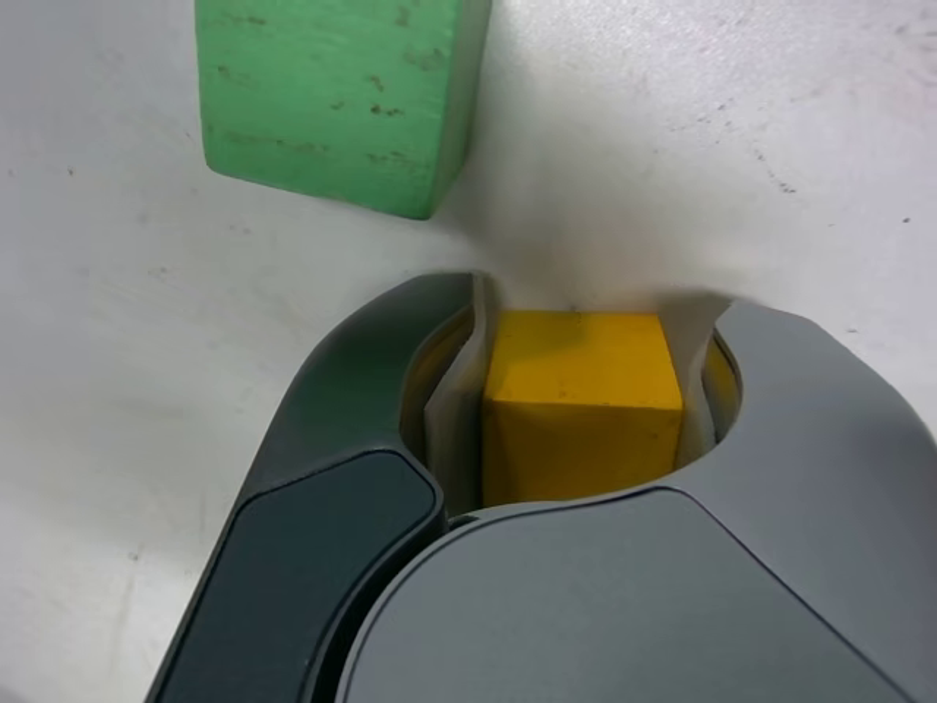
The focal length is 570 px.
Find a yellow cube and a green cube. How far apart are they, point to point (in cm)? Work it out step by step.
Yellow cube: pixel (583, 406), depth ≈ 11.2 cm
Green cube: pixel (337, 98), depth ≈ 8.7 cm
Difference across the image ≈ 6.5 cm
Depth difference = 11.2 − 8.7 = 2.5 cm
Distance = √(difference across the image² + depth difference²) = √(6.5² + 2.5²) = 7.0 cm
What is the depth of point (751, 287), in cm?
13.3
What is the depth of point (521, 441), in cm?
11.8
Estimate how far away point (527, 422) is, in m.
0.115
